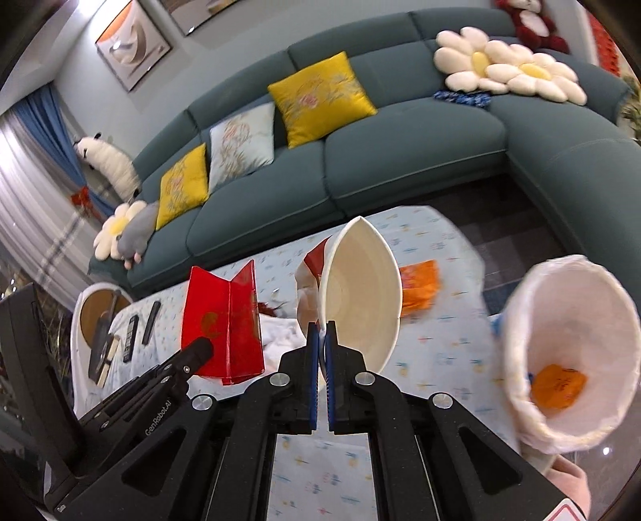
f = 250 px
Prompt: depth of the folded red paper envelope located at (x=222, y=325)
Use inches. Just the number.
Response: 7.3

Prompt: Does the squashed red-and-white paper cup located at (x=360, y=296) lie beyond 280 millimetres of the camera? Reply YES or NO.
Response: NO

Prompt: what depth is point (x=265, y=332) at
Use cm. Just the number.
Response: 36.7

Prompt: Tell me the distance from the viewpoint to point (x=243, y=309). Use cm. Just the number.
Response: 18.2

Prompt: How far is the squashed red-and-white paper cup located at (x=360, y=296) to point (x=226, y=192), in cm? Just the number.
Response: 108.5

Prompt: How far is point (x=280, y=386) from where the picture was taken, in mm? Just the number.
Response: 76

